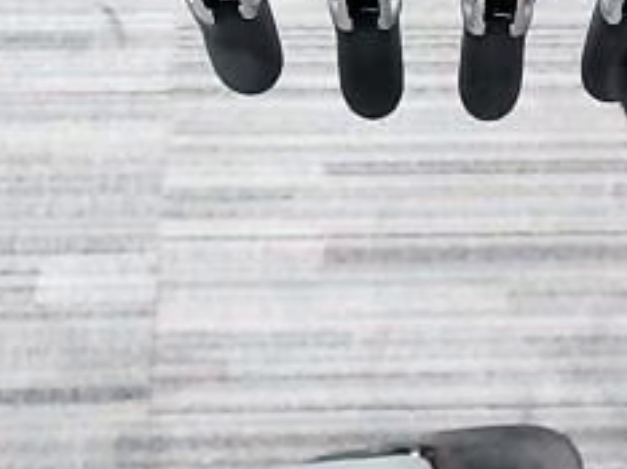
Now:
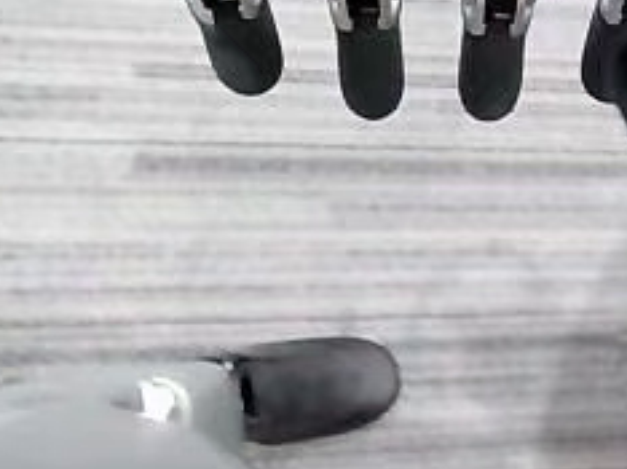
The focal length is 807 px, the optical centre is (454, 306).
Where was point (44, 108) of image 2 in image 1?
[246, 208]
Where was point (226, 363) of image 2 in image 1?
[415, 452]
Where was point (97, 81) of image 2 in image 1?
[292, 181]
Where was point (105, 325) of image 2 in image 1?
[299, 411]
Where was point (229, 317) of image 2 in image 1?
[412, 403]
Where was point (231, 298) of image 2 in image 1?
[414, 385]
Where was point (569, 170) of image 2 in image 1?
out of view
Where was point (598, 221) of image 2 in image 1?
out of view
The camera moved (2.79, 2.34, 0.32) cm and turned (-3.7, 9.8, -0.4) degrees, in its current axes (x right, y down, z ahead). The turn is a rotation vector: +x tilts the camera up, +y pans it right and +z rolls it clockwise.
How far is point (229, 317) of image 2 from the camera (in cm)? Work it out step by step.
Match in image 1: (412, 403)
Lens distortion: small
Corrected for the turn = (412, 403) rotated by (3.7, -9.8, 0.4) degrees = (271, 351)
Parallax in x = 271 - 229 = 42 px
Pixels from centre = 271 - 454 = -183 px
Depth = (focal length · move right - pixels from centre · move ahead) / parallax = (807 · 2.79 - (-183) · 0.32) / 42 = (2251.53 - (-58.56)) / 42 = 2310.09 / 42 = 55.0 cm
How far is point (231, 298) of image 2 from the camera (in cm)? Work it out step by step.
Match in image 1: (414, 385)
Lens distortion: small
Corrected for the turn = (414, 385) rotated by (3.7, -9.8, 0.4) degrees = (273, 333)
Parallax in x = 273 - 231 = 42 px
Pixels from centre = 273 - 454 = -181 px
Depth = (focal length · move right - pixels from centre · move ahead) / parallax = (807 · 2.79 - (-181) · 0.32) / 42 = (2251.53 - (-57.92)) / 42 = 2309.45 / 42 = 55.0 cm
